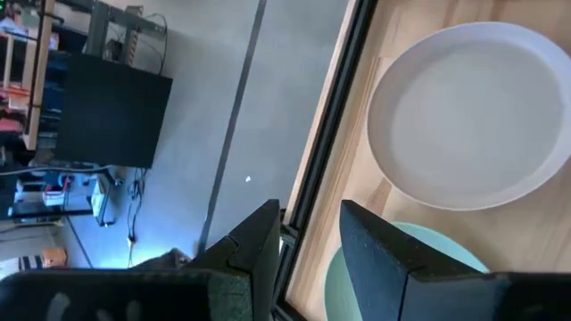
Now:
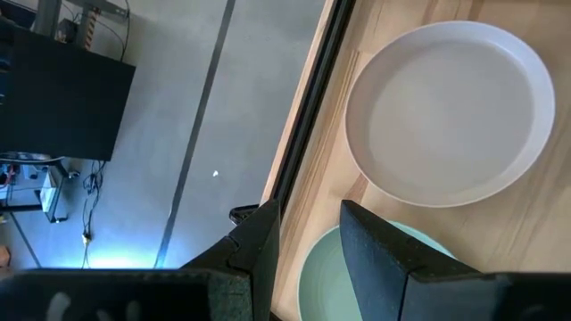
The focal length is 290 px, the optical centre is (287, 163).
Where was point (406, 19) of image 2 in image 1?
[426, 23]
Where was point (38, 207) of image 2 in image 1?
[90, 212]
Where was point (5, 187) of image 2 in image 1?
[62, 194]
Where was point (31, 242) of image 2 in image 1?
[84, 243]
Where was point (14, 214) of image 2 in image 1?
[70, 218]
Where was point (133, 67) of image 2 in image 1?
[170, 79]
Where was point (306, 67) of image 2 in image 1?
[328, 75]
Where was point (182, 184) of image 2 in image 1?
[217, 189]
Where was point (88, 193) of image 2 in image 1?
[132, 198]
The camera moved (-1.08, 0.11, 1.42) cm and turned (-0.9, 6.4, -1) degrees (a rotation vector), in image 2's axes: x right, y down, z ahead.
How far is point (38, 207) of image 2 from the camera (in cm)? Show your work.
In image 1: (90, 212)
Lens distortion: small
Corrected for the turn = (90, 212) rotated by (0.9, -6.4, 1) degrees = (38, 207)
Parallax in x = 38 - 38 = 0 px, too small to triangulate
Estimated depth ≈ 307.0 cm
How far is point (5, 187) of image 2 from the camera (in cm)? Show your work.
In image 1: (62, 194)
Lens distortion: small
Corrected for the turn = (62, 194) rotated by (0.9, -6.4, 1) degrees = (5, 188)
Parallax in y = 188 - 187 = 1 px, too small to triangulate
Estimated depth ≈ 300.2 cm
